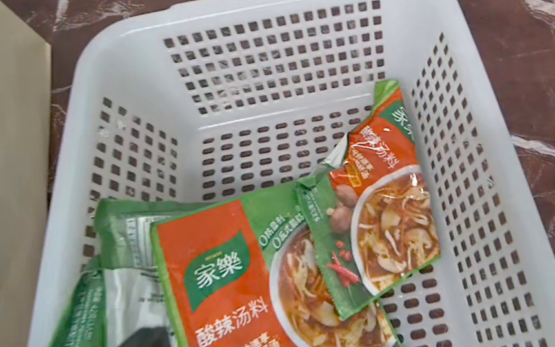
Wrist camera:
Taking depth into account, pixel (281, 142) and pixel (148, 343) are 28.6 centimeters apart.
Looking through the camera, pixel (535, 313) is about 21.8 centimeters away.
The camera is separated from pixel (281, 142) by 38.1 centimeters.
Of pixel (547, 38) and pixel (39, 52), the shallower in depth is pixel (547, 38).
